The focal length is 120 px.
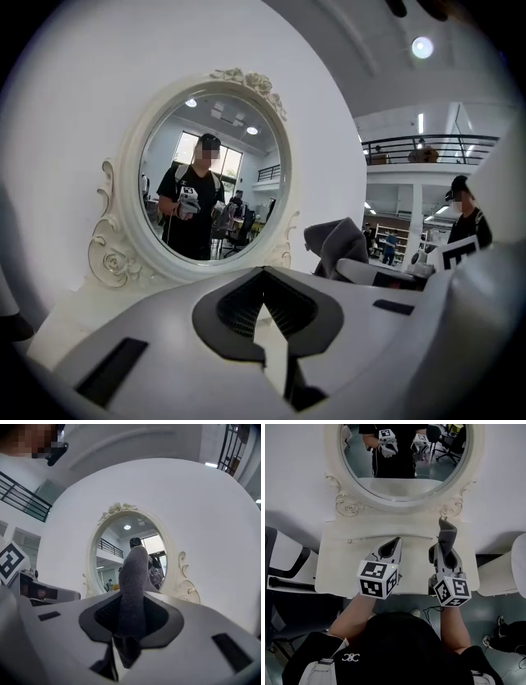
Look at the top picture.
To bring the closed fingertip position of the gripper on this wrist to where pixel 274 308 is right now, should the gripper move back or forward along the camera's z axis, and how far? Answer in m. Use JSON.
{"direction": "back", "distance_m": 0.022}

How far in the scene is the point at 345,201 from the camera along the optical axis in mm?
837

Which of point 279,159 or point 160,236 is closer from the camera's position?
point 160,236

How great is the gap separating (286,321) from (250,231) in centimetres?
36.0

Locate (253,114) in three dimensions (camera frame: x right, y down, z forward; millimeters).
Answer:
(-31, -334, 379)

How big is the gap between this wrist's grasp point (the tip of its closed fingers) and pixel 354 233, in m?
0.141

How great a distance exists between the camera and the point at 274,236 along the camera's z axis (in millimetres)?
425

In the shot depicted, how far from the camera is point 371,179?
2.536 metres

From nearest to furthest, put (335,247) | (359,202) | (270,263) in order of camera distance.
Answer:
(335,247)
(270,263)
(359,202)

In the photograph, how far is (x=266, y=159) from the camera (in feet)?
1.438

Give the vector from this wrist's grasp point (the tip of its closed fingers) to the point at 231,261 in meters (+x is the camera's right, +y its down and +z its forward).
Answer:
(-0.106, 0.117, 0.262)

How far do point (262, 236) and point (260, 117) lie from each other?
433 mm

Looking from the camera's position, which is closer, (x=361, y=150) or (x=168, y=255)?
(x=168, y=255)

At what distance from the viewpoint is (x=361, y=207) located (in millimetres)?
1236

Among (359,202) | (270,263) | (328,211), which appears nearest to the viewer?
(270,263)

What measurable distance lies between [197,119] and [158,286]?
472 mm

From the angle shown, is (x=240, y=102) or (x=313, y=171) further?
(x=313, y=171)

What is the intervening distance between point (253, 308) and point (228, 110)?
0.480m

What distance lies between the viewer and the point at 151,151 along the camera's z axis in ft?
0.745

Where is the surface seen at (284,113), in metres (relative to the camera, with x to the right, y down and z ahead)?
(0.085, -0.358, 0.398)

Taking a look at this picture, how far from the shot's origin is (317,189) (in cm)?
57.0

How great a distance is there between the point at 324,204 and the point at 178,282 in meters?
0.693

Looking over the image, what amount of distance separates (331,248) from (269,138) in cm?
42.4

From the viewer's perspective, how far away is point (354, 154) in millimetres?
981

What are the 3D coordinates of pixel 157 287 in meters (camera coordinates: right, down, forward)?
(-0.276, 0.210, 0.235)

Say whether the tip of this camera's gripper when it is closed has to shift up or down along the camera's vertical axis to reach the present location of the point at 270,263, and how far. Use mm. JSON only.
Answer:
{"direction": "down", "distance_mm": 150}

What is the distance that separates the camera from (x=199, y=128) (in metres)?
0.296
